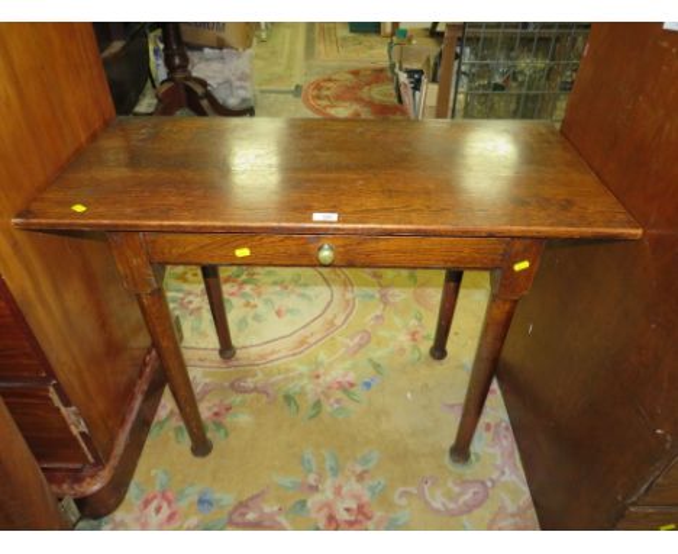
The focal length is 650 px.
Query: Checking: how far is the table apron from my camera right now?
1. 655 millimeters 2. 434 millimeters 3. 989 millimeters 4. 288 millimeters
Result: 3. 989 millimeters
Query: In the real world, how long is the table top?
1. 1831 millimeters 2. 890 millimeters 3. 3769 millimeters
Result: 2. 890 millimeters
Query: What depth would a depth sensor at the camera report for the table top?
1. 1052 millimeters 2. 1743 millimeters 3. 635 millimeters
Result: 1. 1052 millimeters
